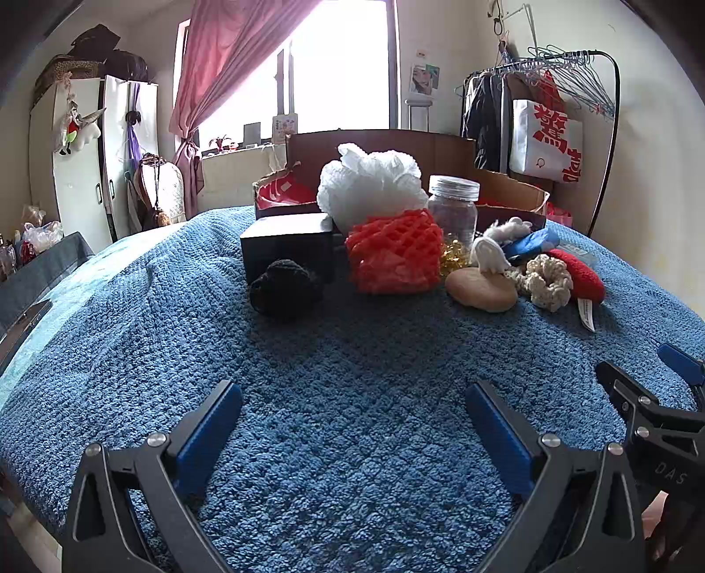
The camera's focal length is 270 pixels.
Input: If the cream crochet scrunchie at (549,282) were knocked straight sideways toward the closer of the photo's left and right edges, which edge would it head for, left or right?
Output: right
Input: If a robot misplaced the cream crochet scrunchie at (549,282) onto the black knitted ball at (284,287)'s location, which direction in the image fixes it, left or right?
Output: right
